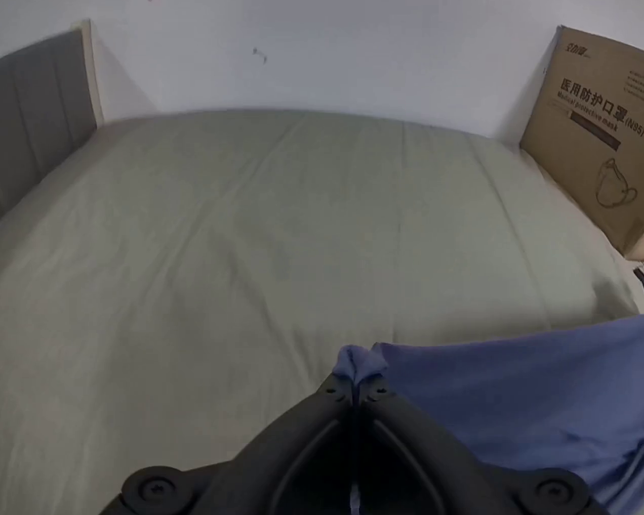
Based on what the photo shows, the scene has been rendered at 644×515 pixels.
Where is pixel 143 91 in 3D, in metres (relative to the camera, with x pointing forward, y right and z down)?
(0.721, -0.597, -0.523)

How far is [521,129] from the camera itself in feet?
2.617

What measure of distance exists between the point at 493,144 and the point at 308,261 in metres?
0.792

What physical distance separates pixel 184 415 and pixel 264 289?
6.24 inches

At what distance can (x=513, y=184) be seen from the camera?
57.2 centimetres

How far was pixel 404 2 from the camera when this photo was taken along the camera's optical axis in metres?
0.556

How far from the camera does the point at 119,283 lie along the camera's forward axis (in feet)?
1.002

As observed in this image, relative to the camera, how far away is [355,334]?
11.18 inches

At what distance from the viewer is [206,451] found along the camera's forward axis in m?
0.194

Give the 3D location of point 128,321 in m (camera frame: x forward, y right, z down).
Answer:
(0.271, -0.215, 0.071)

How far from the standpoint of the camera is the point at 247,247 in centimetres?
36.2

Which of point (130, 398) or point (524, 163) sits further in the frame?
point (524, 163)

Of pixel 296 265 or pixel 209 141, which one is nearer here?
pixel 296 265

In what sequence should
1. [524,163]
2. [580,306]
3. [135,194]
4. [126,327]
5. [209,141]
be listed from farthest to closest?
[524,163] → [209,141] → [135,194] → [580,306] → [126,327]

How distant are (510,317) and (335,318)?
22.0 cm

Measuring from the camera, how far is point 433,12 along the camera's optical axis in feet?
1.860

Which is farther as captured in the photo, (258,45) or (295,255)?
(258,45)

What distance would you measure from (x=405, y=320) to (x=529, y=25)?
98.6 cm

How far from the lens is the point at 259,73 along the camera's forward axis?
717 millimetres

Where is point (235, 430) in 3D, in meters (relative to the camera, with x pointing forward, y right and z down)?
(0.209, -0.076, 0.145)

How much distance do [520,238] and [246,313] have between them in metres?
0.451

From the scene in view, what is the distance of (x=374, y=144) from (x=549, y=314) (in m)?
0.509

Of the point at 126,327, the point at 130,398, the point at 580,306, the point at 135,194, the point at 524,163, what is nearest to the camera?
the point at 130,398
